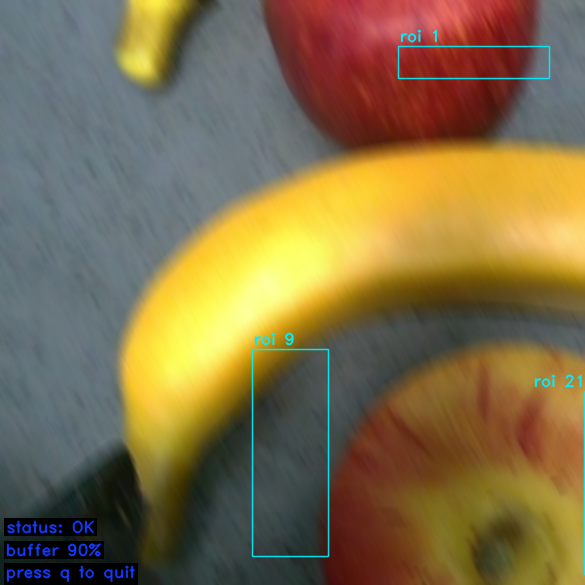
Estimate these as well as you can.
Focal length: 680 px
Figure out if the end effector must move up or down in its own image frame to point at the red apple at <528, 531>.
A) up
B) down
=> B
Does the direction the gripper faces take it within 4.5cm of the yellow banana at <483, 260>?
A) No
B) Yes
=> B
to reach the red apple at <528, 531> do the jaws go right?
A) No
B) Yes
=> B
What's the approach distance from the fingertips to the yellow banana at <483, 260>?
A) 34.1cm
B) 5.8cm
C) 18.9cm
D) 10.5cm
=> B
